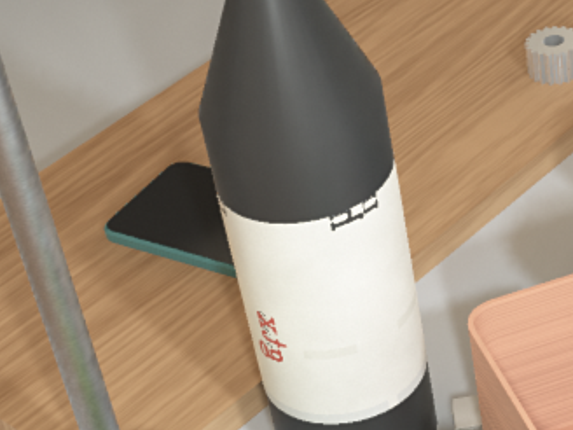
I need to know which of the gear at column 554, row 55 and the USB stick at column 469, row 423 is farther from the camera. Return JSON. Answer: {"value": "gear"}
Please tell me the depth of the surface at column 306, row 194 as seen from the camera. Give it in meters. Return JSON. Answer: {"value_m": 0.665}
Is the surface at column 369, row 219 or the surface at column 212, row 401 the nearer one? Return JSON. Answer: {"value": "surface at column 369, row 219"}
